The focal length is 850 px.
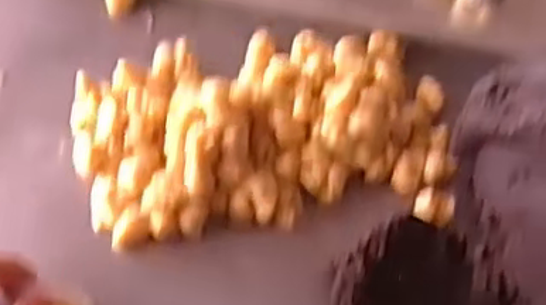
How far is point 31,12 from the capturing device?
0.637 m

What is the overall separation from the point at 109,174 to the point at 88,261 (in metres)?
0.059

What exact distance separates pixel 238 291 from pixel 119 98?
15.5 centimetres

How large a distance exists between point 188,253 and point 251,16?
208mm

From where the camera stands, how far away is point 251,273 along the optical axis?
540 mm

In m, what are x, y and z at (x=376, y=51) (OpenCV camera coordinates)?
(0.074, -0.072, 0.613)

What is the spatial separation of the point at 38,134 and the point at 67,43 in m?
0.079

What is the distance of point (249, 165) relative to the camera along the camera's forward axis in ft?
1.800

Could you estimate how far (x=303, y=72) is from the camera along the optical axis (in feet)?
1.909

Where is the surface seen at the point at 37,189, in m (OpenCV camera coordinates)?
(-0.158, 0.025, 0.563)

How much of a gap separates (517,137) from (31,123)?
0.326 m

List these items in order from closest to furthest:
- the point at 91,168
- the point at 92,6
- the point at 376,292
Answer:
the point at 376,292, the point at 91,168, the point at 92,6

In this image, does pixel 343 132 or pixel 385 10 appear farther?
pixel 385 10

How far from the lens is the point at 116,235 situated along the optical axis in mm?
535

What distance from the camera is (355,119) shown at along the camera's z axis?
562mm

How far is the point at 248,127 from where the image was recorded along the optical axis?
1.836 ft

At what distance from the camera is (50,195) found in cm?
56.2

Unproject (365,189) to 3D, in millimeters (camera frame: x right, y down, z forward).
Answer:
(62, 25, 573)

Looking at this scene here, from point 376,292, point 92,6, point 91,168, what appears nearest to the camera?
point 376,292

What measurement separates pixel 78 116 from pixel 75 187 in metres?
0.050

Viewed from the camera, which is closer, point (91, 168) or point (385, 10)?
point (91, 168)

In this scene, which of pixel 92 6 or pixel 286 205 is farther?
pixel 92 6

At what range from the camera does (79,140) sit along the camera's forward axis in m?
0.571
